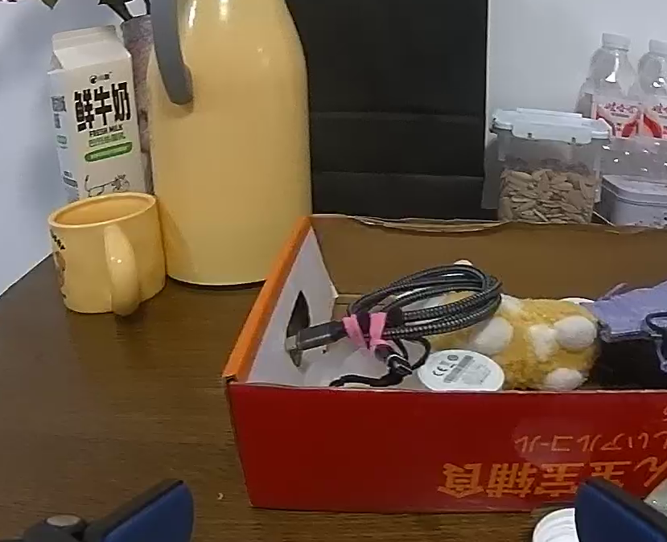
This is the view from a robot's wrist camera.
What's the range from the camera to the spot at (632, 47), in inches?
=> 24.8 in.
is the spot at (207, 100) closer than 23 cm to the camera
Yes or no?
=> No.
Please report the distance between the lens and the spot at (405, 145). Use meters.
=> 0.593 m.
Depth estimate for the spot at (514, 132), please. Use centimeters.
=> 55.4 cm.
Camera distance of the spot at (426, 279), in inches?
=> 14.2 in.
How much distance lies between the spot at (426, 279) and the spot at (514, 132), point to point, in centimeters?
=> 26.6 cm.
